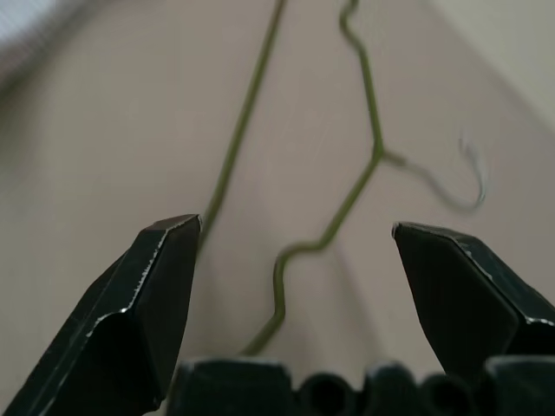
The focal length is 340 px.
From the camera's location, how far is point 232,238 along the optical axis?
147mm

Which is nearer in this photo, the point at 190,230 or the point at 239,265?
the point at 190,230

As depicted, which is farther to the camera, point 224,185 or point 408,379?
point 224,185

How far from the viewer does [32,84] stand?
132mm

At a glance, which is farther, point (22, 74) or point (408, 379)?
point (22, 74)

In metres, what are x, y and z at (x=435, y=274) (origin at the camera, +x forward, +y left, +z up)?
(0.079, -0.038, -0.016)

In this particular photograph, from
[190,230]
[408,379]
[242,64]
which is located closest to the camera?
[408,379]

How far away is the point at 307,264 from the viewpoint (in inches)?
6.18

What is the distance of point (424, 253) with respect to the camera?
0.084 meters

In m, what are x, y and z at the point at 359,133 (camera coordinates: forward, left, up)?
(0.207, -0.052, 0.045)

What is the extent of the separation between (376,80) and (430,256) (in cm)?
18.4

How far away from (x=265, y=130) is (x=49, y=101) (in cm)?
9.5

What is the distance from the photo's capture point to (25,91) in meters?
0.130

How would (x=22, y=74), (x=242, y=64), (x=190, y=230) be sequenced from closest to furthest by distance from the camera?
(x=190, y=230)
(x=22, y=74)
(x=242, y=64)

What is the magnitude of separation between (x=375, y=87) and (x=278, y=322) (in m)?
0.169

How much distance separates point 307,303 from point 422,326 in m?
0.069

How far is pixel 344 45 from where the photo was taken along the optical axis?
232mm

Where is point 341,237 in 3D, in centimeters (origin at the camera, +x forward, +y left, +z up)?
(17.0, -3.4, -1.5)

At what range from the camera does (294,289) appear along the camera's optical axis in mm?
150

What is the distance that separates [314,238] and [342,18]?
0.561 feet

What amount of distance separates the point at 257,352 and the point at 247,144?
0.313ft

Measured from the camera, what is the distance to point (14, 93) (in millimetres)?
128

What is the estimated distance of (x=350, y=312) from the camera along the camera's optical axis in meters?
0.155
